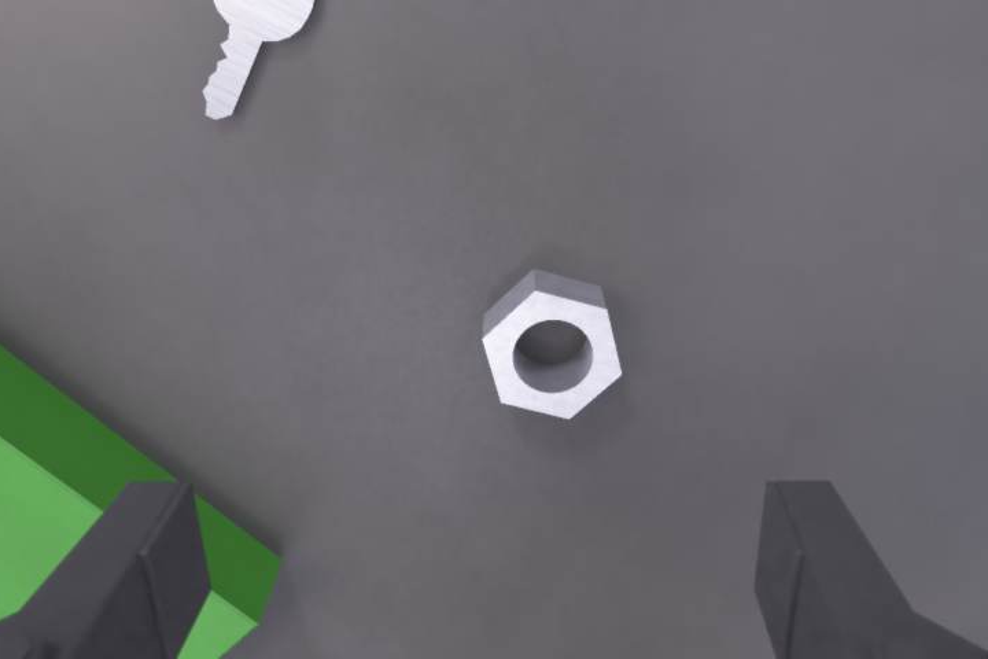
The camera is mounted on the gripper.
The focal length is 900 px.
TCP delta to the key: left by 5.9 centimetres; up by 6.4 centimetres; forward by 10.1 centimetres
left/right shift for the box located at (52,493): left by 11.3 centimetres
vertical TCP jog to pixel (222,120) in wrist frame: up by 4.6 centimetres
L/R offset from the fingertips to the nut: right by 1.4 centimetres
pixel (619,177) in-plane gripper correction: right by 3.0 centimetres; up by 3.1 centimetres
